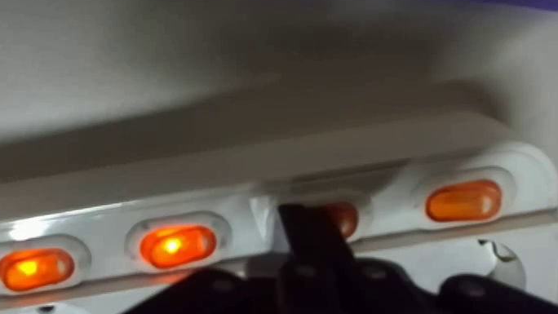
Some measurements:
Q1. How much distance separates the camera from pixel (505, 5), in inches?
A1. 8.0 in

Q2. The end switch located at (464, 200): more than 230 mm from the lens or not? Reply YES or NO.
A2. NO

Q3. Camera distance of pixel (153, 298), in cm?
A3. 11.3 cm

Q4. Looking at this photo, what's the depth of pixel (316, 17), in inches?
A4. 7.6 in

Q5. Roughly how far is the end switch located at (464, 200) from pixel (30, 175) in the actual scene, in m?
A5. 0.136 m

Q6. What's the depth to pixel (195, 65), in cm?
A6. 19.0 cm

